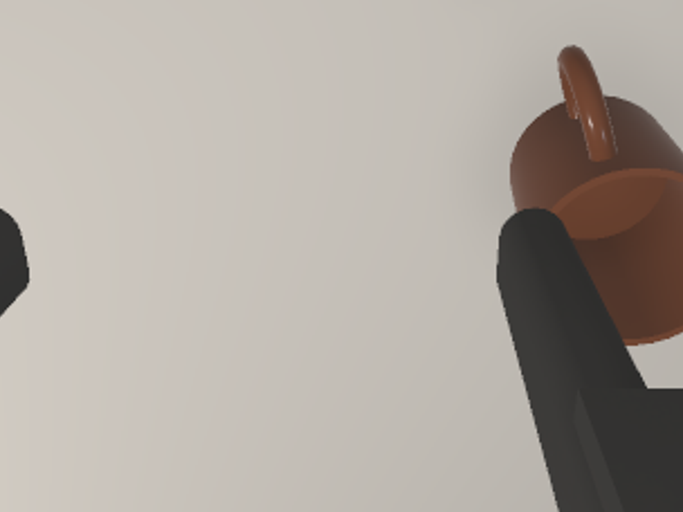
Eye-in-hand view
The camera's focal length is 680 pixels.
Query: Distance from the point at x=385, y=454 to the mug at x=627, y=223 in m? Format: JSON
Result: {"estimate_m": 0.203}
Query: Distance from the point at x=430, y=5 to the point at x=189, y=297 in m? Format: JSON
Result: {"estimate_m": 0.205}
Query: Distance from the point at x=643, y=212 to the point at x=376, y=147 in m? Format: JSON
Result: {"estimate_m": 0.133}
Query: Distance from the point at x=484, y=194 to the point at x=349, y=162 in m? Format: JSON
Result: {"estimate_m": 0.068}
